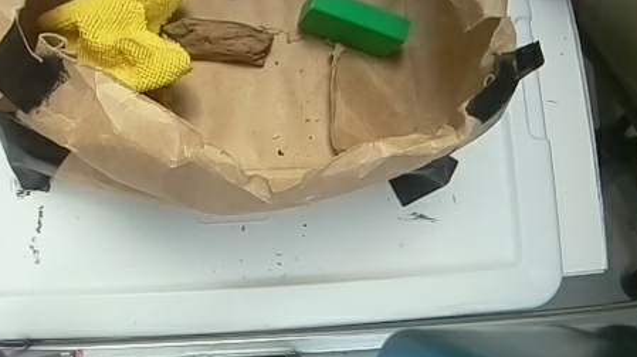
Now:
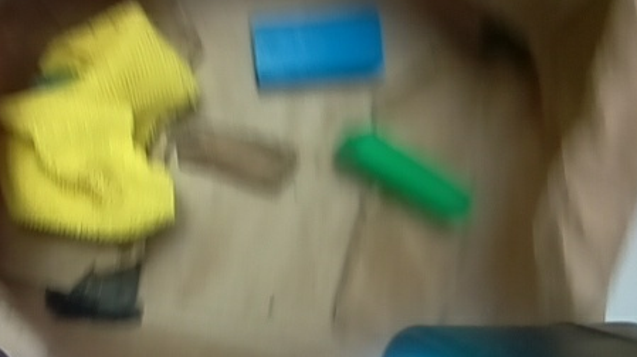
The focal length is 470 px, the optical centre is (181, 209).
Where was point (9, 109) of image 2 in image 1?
[51, 14]
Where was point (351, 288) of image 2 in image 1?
[338, 122]
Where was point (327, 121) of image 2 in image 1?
[287, 4]
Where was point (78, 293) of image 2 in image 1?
hidden
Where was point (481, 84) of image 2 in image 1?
out of view
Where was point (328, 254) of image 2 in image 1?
[314, 102]
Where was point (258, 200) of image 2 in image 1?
[250, 73]
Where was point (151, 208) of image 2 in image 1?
[174, 65]
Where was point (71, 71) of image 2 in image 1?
out of view
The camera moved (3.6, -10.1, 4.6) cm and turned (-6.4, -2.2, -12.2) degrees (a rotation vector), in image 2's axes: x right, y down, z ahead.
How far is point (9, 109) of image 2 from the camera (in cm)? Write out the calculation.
In image 1: (51, 14)
Lens distortion: small
With the camera's turn undone = (51, 14) rotated by (6.4, 2.2, 12.2) degrees = (115, -71)
Disparity in y = -71 - 109 = -180 px
Pixels from centre = -71 - 209 = -280 px
Depth = (focal length * move down - pixels from centre * move ahead) / disparity = (470 * (-10.1) - (-280) * 4.6) / (-180) = (-4747 - (-1288)) / (-180) = -3459 / (-180) = 19.2 cm
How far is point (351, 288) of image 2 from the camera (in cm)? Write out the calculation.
In image 1: (338, 122)
Lens distortion: small
With the camera's turn undone = (338, 122) rotated by (6.4, 2.2, 12.2) degrees = (383, 104)
Disparity in y = 104 - 288 = -184 px
Pixels from centre = 104 - 209 = -105 px
Depth = (focal length * move down - pixels from centre * move ahead) / disparity = (470 * (-10.1) - (-105) * 4.6) / (-184) = (-4747 - (-483)) / (-184) = -4264 / (-184) = 23.2 cm
